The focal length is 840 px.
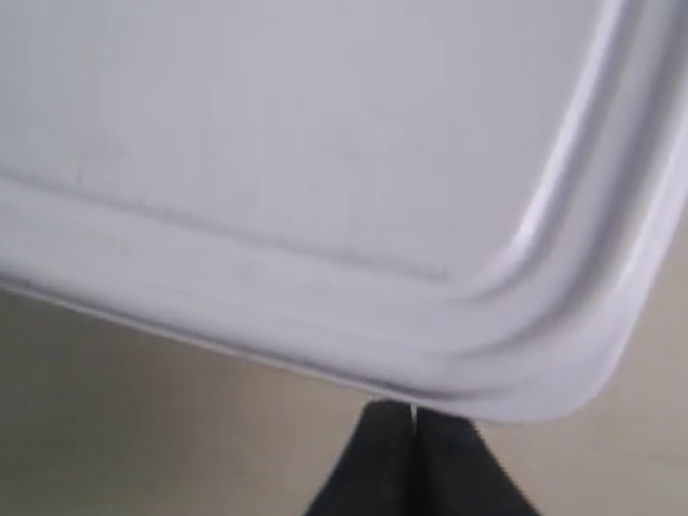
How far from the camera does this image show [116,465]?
187 mm

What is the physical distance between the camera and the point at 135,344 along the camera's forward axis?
0.626 feet

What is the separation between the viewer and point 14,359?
19.8cm

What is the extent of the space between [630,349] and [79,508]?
0.121 metres

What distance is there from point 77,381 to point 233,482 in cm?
4.3

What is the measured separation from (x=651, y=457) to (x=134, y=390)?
0.355 feet

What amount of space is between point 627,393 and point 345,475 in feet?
0.270

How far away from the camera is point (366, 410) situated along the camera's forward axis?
0.115 meters

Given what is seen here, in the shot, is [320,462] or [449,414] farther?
[320,462]

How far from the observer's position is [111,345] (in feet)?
0.630

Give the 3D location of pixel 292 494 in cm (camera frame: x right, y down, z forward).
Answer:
(-1.0, 4.8, 17.5)

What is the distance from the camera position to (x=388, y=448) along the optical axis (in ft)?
0.331

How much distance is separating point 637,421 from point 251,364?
0.079 meters

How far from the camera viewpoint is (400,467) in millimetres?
97

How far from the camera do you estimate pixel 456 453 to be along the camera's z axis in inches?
3.91

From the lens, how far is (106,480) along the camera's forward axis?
188 mm

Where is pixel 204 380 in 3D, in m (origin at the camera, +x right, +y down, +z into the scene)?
(-0.030, 0.026, 0.184)

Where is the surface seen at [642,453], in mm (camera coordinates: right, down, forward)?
(56, 37, 156)
